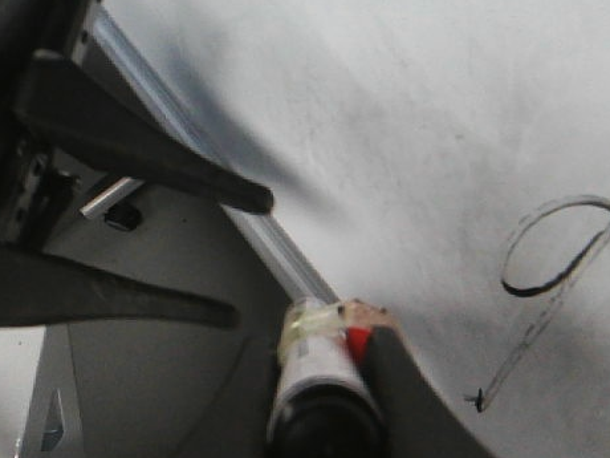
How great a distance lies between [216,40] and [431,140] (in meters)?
0.128

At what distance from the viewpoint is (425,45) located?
211 millimetres

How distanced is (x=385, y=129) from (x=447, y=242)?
0.151 feet

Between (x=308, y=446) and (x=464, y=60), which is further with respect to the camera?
(x=464, y=60)

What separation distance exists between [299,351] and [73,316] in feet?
0.310

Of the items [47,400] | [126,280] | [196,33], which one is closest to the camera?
[126,280]

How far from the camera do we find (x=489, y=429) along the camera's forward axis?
232 millimetres

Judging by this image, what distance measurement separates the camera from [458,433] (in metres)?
0.079

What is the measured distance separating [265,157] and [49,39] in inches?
4.27

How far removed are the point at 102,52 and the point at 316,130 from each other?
182 mm

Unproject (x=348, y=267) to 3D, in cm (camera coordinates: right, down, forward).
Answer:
(1.8, 1.6, 26.6)

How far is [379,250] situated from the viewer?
250 mm

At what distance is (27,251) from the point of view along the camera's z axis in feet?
0.576

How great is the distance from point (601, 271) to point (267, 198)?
9.9 cm

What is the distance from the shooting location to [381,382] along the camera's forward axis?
9.3 centimetres

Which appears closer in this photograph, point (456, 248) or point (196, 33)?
point (456, 248)

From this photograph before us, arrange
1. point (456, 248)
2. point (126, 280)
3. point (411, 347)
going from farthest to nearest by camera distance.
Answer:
point (411, 347) → point (456, 248) → point (126, 280)

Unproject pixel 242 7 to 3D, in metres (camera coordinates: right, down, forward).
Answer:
(-0.027, -0.095, 0.277)

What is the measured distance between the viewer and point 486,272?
8.52 inches

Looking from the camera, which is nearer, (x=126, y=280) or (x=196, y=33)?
(x=126, y=280)

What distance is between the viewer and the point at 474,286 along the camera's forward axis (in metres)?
0.221

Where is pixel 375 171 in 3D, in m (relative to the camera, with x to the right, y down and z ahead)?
(0.027, -0.021, 0.241)

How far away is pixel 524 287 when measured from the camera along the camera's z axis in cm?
20.7
